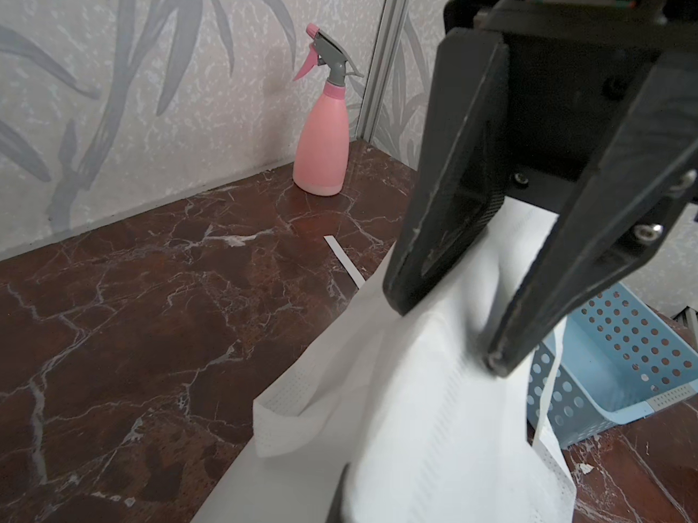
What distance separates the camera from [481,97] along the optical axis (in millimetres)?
104

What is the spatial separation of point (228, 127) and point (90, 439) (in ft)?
1.39

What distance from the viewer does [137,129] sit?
0.46 metres

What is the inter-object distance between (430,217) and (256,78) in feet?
1.77

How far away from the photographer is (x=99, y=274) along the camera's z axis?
380 mm

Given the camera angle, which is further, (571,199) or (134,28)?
(134,28)

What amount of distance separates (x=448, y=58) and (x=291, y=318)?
1.046 feet

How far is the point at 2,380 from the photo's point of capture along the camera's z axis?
0.29 m

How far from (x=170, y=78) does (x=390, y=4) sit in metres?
0.47

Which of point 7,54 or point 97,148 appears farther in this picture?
point 97,148

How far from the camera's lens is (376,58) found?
30.20 inches

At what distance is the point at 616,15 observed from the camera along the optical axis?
0.302 feet

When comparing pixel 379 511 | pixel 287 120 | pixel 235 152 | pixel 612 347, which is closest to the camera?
pixel 379 511

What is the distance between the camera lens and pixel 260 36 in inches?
20.96

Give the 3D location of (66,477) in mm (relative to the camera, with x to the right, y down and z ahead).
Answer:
(-188, 136, 250)

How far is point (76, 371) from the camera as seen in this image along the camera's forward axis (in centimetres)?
30.4

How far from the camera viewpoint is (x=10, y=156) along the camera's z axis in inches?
14.61

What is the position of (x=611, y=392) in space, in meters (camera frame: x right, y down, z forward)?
(0.327, 0.152, 0.417)

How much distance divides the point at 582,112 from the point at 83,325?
393 mm

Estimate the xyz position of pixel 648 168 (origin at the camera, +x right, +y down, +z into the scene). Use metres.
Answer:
(0.068, -0.020, 0.077)

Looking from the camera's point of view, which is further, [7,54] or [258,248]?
[258,248]

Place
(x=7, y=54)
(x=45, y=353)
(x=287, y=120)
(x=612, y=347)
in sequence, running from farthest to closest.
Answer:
(x=287, y=120), (x=612, y=347), (x=7, y=54), (x=45, y=353)

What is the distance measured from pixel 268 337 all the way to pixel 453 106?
0.31 metres
